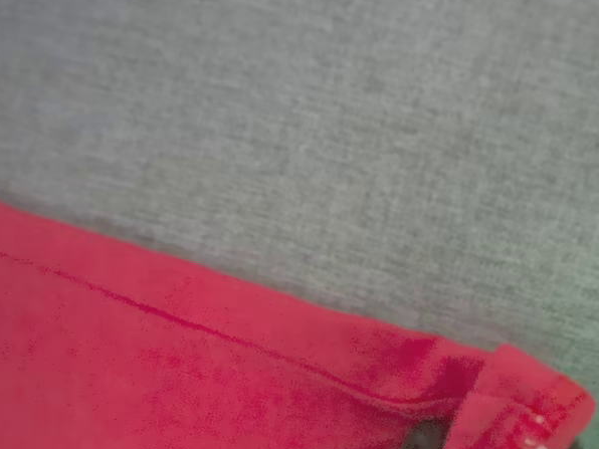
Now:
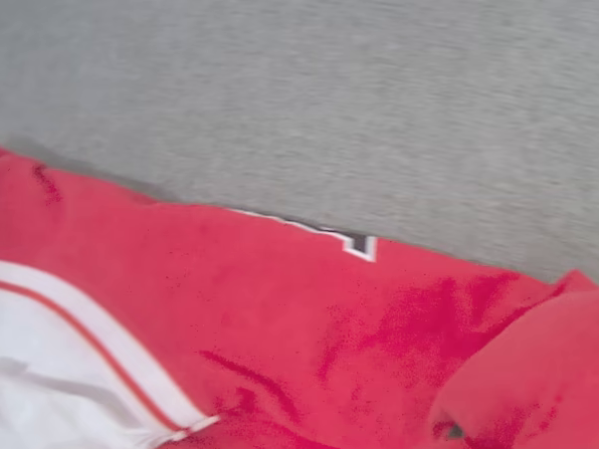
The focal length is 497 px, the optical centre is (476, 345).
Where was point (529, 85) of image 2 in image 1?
[417, 242]
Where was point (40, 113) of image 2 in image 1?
out of view
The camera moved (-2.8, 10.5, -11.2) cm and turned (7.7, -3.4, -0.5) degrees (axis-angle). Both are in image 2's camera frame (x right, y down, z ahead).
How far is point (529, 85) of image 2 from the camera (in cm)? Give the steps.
Same point in image 1: (417, 242)
Lens distortion: small
With the camera's turn undone = (417, 242) rotated by (-7.7, 3.4, 0.5) degrees = (448, 310)
Shift in y = 310 - 85 = 225 px
Pixels from centre = 310 - 345 = -35 px
Depth = (focal length * move down - pixels from centre * move ahead) / shift = (497 * 10.5 - (-35) * (-11.2)) / 225 = (5218.5 - 392) / 225 = 4826.5 / 225 = 21.5 cm
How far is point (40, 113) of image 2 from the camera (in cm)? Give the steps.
Same point in image 1: out of view, so can't triangulate
Depth: about 24.0 cm
